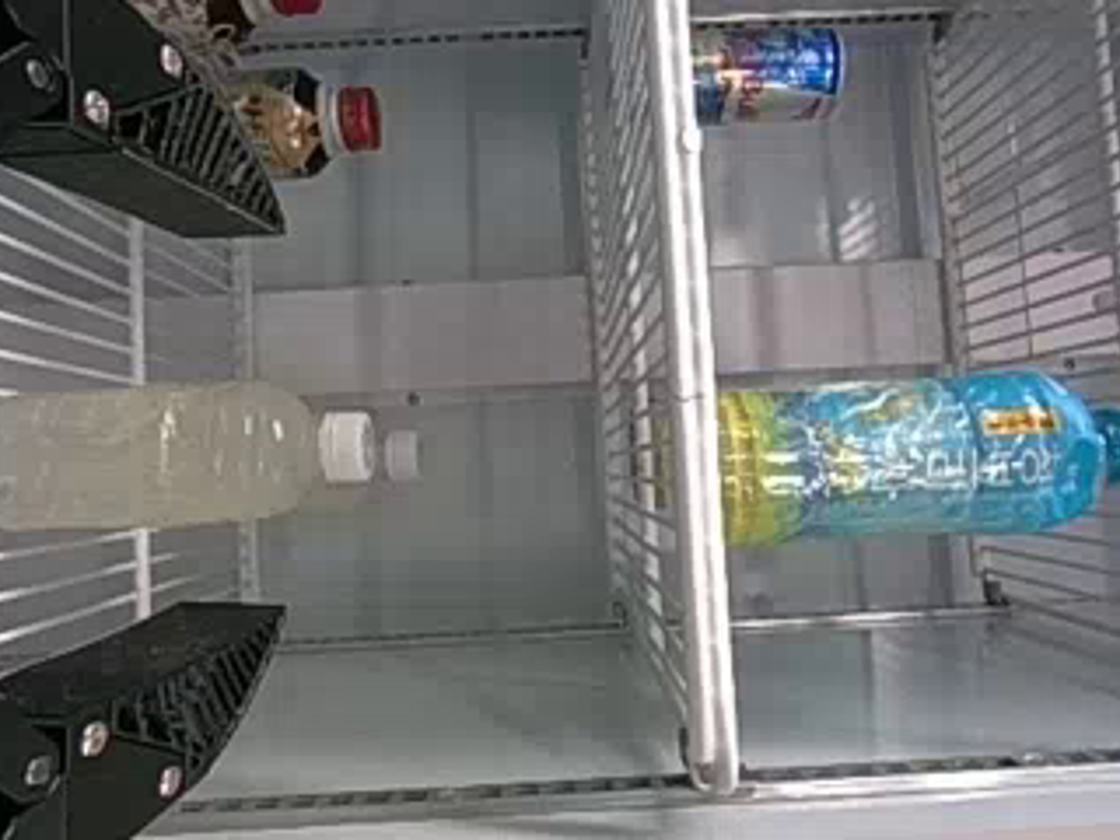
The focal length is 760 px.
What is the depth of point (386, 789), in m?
0.31
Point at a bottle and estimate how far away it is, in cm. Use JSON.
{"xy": [155, 456], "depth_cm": 30.1}
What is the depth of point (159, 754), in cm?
12.6
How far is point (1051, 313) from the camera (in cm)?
56.5
